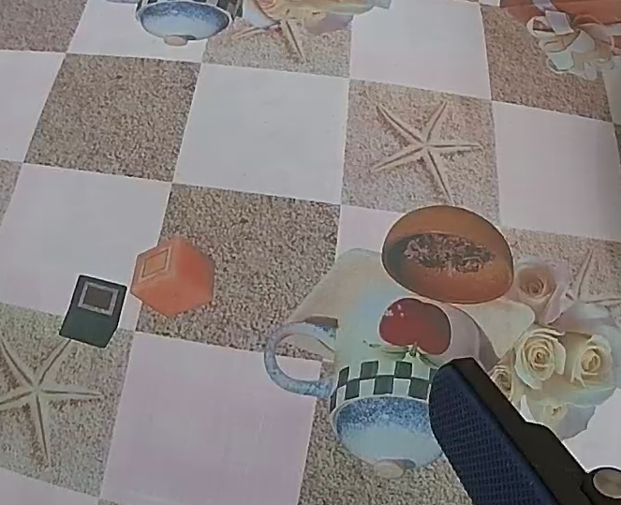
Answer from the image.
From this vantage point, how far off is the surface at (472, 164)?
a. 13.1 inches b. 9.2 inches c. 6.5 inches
b
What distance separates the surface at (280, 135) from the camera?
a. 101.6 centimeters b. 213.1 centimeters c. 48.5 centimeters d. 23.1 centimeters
d
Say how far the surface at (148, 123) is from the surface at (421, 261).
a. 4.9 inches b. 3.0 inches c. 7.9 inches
a
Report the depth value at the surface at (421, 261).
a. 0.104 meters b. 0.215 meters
b
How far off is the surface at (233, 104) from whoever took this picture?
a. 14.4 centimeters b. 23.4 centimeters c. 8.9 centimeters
b
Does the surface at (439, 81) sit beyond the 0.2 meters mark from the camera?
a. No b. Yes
b
